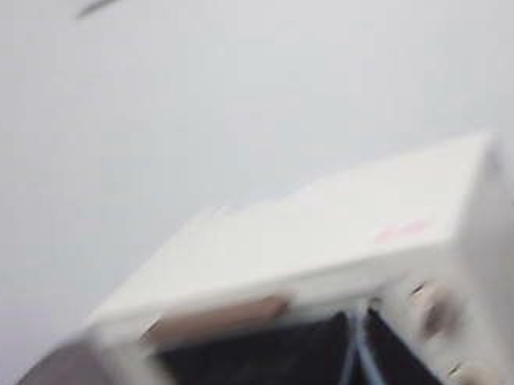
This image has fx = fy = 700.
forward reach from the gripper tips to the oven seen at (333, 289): 35.0 centimeters
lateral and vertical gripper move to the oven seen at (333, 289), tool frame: left 2.1 centimeters; down 18.8 centimeters
